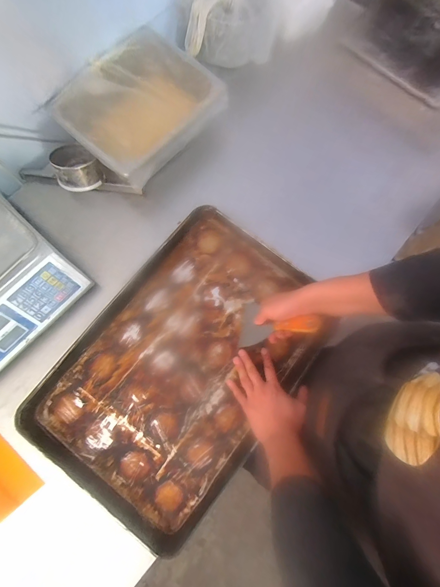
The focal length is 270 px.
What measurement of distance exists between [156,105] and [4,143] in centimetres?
36.0

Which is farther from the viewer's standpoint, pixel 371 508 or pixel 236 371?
pixel 236 371

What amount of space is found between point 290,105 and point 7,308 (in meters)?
0.95

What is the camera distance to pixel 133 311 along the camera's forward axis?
1.966 ft

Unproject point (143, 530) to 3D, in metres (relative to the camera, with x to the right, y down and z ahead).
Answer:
(-0.138, 0.426, 0.479)

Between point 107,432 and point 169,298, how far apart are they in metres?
0.31

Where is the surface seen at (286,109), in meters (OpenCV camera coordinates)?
(0.214, -0.592, 0.855)

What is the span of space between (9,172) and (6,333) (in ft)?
1.27

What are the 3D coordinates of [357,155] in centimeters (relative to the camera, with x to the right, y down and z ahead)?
(50.1, -50.1, 96.8)

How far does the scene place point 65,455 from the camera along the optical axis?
515 mm

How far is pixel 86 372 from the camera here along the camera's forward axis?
1.902ft

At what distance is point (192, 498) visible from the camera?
1.784ft

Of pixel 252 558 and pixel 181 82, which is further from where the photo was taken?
pixel 252 558

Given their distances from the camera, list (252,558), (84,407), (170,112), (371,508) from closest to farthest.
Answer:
(371,508) < (84,407) < (170,112) < (252,558)

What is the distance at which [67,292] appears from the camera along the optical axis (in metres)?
0.57

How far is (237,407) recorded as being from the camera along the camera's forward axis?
0.57 metres

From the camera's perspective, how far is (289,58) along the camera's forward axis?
2.417ft

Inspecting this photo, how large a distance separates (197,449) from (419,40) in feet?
4.11

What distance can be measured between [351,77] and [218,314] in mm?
778

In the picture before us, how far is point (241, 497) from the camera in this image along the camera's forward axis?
1.38 m

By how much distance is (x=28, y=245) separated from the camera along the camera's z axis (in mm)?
520

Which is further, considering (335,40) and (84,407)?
(335,40)

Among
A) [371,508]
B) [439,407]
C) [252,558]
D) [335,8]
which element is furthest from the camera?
[252,558]
